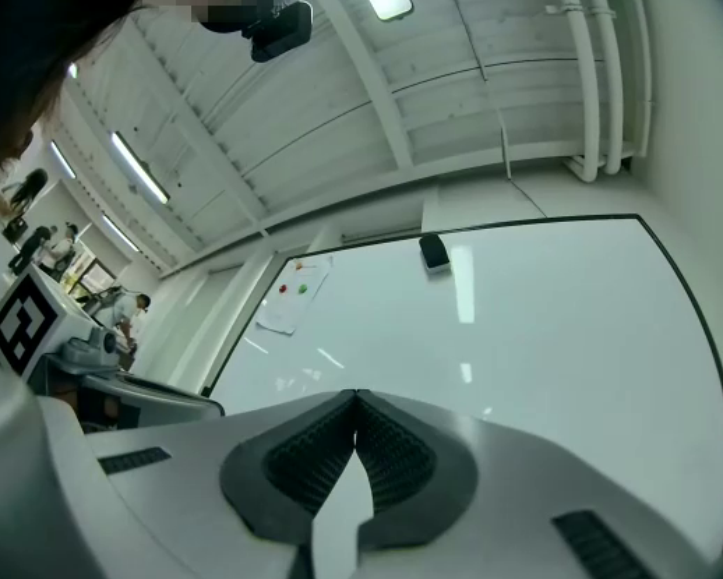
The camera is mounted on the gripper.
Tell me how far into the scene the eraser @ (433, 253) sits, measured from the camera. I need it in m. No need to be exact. It's about 0.48 metres away.
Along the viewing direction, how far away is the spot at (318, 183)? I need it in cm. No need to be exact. Approximately 182 centimetres.
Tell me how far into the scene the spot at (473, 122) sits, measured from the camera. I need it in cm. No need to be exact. Approximately 110 centimetres.
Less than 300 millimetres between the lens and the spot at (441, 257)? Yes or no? No
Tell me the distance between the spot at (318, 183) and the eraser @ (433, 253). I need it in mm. The distance is about 1713 millimetres.
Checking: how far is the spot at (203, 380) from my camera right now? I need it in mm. Its depth is about 1561 millimetres.
